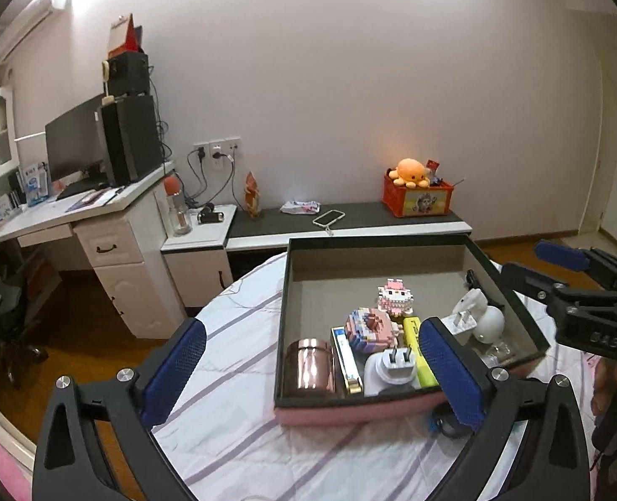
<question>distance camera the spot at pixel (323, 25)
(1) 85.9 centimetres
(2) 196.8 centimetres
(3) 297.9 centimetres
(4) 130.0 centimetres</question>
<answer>(1)</answer>
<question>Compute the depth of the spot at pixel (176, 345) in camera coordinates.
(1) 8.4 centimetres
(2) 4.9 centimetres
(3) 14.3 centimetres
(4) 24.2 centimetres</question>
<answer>(1)</answer>
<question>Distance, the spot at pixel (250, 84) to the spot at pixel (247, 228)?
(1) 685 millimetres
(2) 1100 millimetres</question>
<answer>(1)</answer>
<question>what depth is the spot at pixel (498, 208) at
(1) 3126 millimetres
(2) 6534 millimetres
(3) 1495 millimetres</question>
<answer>(3)</answer>
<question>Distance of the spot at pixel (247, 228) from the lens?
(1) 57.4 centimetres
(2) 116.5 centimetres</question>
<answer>(2)</answer>
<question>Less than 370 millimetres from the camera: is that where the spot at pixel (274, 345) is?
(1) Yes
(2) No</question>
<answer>(1)</answer>
